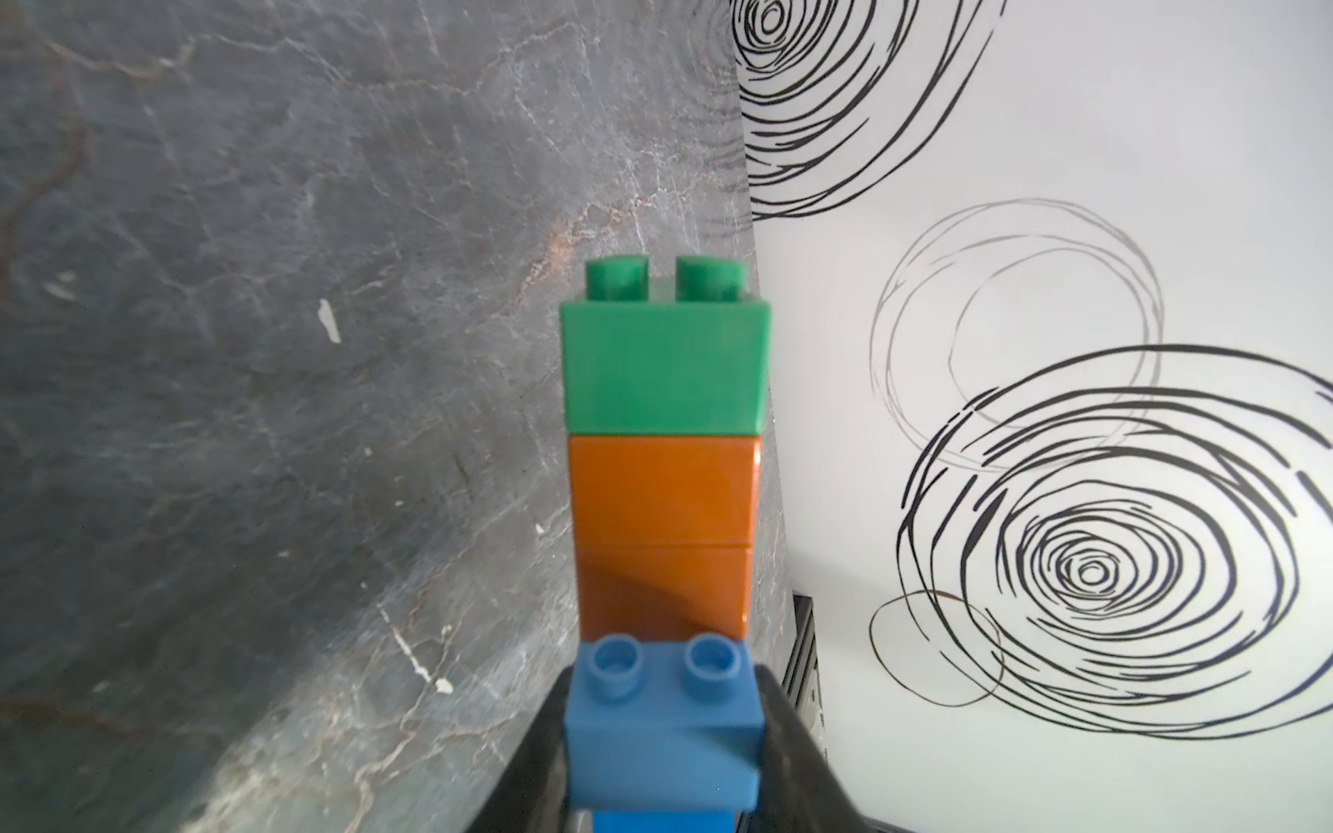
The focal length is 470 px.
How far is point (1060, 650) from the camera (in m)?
0.414
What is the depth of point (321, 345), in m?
0.100
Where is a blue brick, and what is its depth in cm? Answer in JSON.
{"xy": [664, 716], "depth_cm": 7.4}
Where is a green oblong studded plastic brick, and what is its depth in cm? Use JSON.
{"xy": [618, 275], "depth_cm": 7.1}
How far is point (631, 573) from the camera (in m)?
0.083
